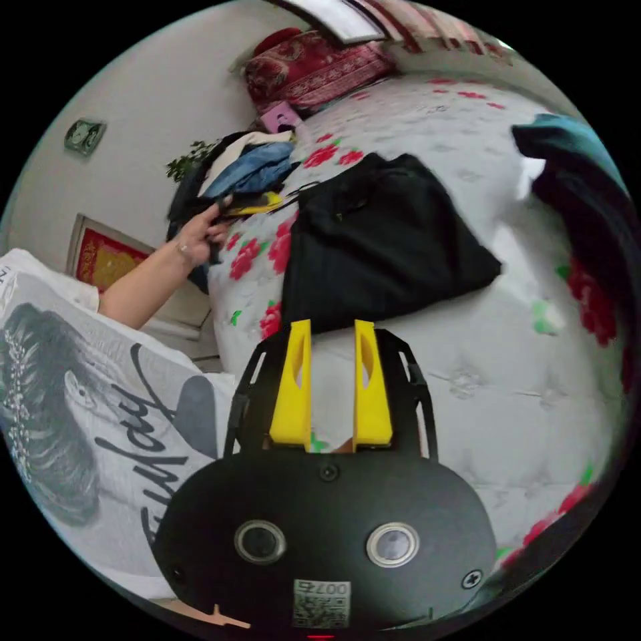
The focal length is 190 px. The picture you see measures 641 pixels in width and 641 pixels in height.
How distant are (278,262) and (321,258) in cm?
12.6

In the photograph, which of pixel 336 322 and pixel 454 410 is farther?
pixel 336 322

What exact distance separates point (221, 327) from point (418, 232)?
422 millimetres

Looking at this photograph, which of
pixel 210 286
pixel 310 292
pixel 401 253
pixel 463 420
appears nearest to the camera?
pixel 463 420

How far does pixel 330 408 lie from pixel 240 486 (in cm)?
17.6

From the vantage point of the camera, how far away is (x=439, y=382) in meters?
0.16

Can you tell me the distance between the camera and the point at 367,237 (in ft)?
0.72

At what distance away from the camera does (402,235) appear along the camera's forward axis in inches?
7.74

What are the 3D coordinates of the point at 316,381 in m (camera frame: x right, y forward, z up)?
(-0.007, 0.223, -0.064)

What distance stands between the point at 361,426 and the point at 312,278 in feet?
0.71

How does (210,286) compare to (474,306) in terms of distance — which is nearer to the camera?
(474,306)

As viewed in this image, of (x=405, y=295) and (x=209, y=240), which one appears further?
(x=209, y=240)

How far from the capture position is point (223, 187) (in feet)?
1.61

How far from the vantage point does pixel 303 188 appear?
39.0 centimetres

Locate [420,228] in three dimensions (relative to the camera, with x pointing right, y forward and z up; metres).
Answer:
(0.116, 0.185, 0.119)

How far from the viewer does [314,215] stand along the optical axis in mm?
282

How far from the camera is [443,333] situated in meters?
0.17

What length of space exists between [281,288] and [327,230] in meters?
0.12

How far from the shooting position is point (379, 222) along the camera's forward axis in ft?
0.72

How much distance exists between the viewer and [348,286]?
21.7 centimetres

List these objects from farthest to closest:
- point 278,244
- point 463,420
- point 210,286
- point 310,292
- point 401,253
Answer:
point 210,286, point 278,244, point 310,292, point 401,253, point 463,420

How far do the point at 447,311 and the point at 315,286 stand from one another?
161 millimetres

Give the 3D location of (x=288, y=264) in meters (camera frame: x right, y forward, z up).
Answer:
(-0.057, 0.299, 0.107)
